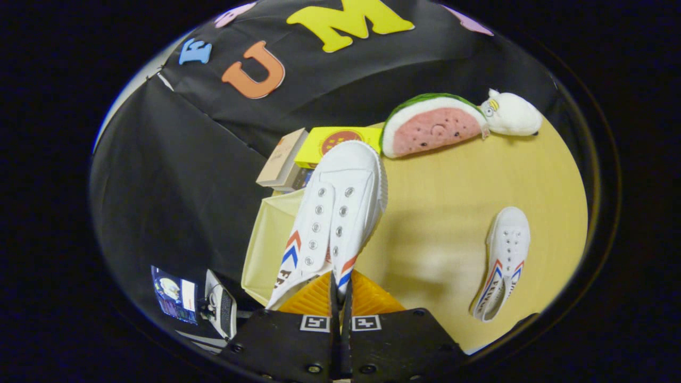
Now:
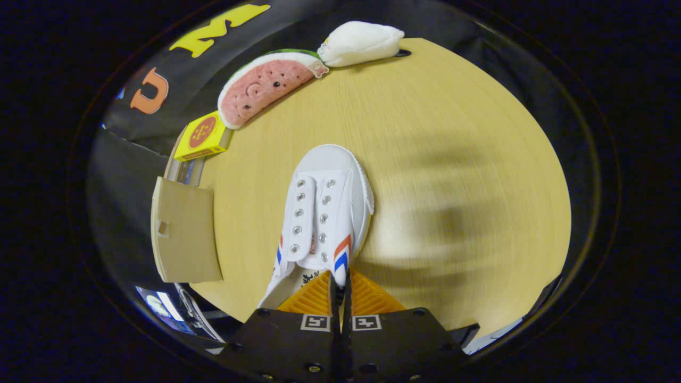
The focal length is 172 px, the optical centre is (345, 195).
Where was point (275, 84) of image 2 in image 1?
[456, 134]
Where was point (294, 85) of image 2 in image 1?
[464, 139]
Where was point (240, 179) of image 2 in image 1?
[414, 211]
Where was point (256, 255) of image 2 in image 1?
[436, 280]
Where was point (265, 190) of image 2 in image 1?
[454, 228]
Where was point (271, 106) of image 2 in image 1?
[438, 149]
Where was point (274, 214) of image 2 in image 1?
[464, 248]
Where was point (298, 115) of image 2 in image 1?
[475, 171]
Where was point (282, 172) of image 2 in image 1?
[471, 217]
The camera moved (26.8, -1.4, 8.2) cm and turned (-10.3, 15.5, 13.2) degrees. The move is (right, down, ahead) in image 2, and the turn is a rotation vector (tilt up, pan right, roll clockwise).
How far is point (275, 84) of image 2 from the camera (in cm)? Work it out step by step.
In image 1: (456, 134)
Lens distortion: too large to triangulate
Depth ≈ 25.7 cm
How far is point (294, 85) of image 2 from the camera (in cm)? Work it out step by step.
In image 1: (464, 139)
Lens distortion: too large to triangulate
Depth ≈ 28.2 cm
